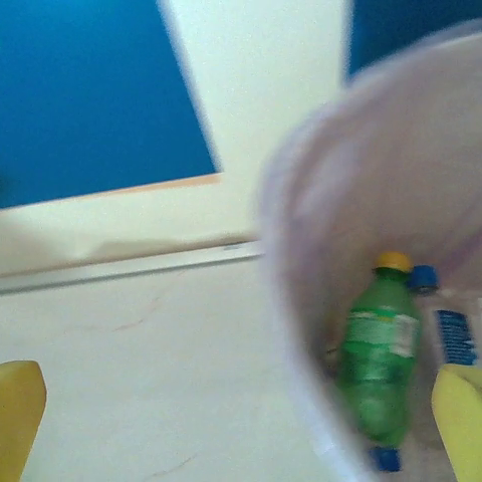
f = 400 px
(1) If the hand sits mid-frame, which side of it, left or right, has less room to spare because of the bin at 430,165?
Solution: right
(2) If someone said the camera shows the green bottle at 379,348 on the gripper's right, would you agree or disagree?
Solution: agree
(3) If the gripper moved sideways into the ribbed blue cap at 423,278, which side of the gripper, right or left, would trail behind the contact, as the camera sees it?
Solution: left
